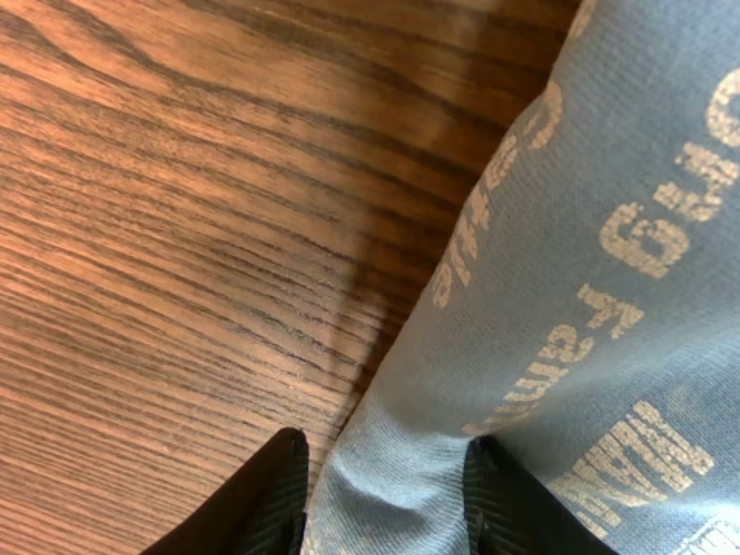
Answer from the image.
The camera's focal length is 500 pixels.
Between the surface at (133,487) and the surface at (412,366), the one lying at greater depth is the surface at (133,487).
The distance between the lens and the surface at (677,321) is 2.9 in.
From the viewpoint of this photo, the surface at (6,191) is 4.2 in away.
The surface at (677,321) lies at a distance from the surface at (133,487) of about 5.2 in.
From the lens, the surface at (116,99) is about 3.8 in away.
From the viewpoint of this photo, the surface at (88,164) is 4.0 in away.
